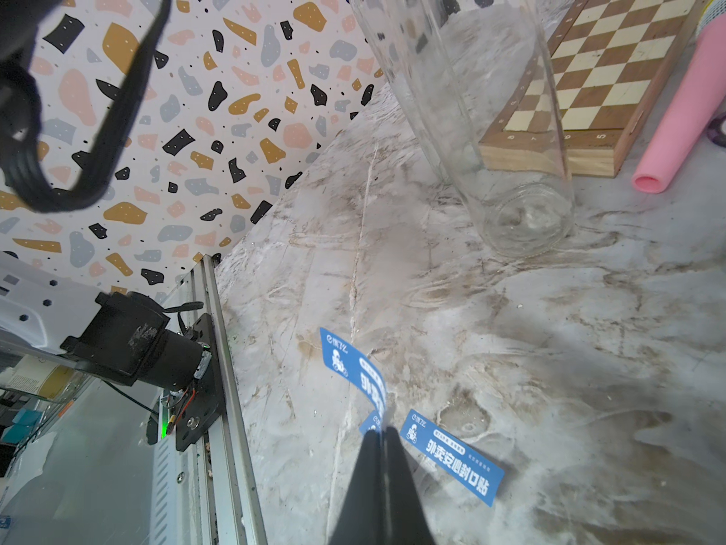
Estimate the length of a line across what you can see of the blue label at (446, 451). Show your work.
Actual size ≈ 7.5 cm
Endpoints: (405, 420), (498, 489)
Apparent size = √((498 - 405)² + (489 - 420)²) = 116 px
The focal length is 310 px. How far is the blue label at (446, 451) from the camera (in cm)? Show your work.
Distance from the camera = focal length · actual size / apparent size = 310 · 7.5 / 116 = 20.0 cm
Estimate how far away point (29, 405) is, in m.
0.717
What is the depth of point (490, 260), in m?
0.269
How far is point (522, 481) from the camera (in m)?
0.179
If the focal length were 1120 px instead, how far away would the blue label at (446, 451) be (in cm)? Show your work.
Distance from the camera = focal length · actual size / apparent size = 1120 · 7.5 / 116 = 72.4 cm
